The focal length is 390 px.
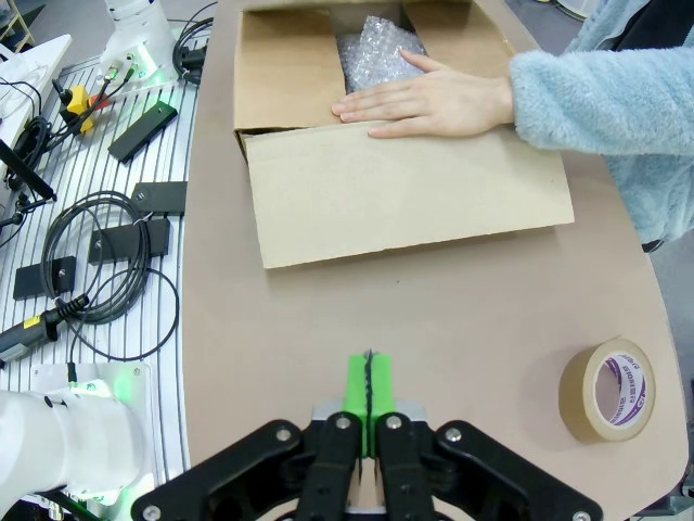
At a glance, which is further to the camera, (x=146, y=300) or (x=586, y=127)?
(x=146, y=300)

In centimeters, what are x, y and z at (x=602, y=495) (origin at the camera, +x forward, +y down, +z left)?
(31.6, 25.6, -29.0)

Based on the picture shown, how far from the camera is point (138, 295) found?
0.54 meters

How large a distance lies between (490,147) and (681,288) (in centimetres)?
177.7

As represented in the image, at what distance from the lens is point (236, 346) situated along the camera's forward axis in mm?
375

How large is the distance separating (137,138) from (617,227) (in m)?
0.83

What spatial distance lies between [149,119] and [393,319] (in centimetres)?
62.2

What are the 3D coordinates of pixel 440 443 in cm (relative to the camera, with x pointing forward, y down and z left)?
(9.5, 4.7, -2.5)

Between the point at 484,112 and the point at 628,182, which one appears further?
the point at 628,182

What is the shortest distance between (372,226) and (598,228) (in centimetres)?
32.4

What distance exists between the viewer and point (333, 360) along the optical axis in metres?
0.37

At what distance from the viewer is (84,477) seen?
0.33m

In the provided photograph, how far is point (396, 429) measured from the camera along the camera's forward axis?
102mm

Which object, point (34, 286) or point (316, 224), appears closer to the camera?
point (316, 224)

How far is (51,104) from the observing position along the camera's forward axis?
27.90 inches

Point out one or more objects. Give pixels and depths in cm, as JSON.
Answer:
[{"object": "box", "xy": [401, 183], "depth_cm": 35.7}]

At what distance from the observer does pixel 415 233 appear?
35.7cm

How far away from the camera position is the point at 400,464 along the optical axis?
8.7cm
